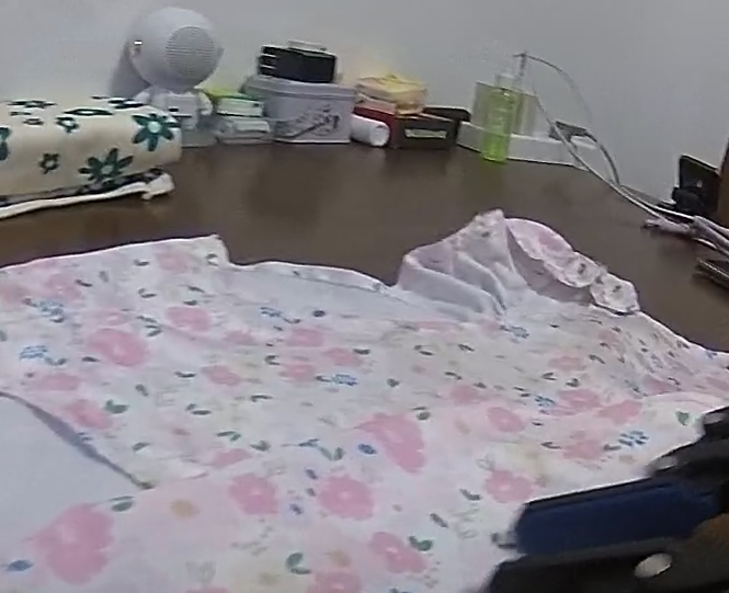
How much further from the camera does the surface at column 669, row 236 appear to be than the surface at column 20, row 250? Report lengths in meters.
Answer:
approx. 0.377 m
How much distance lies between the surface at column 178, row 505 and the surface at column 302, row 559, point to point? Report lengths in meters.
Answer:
approx. 0.036 m
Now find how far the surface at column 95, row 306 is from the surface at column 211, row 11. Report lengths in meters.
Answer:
approx. 0.553 m
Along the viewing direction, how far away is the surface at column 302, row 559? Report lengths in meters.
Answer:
approx. 0.202 m
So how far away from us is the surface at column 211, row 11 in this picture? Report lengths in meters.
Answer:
approx. 0.801 m
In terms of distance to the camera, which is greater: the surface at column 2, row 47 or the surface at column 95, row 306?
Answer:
the surface at column 2, row 47
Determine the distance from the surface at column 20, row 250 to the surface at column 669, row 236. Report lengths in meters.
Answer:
approx. 0.622 m
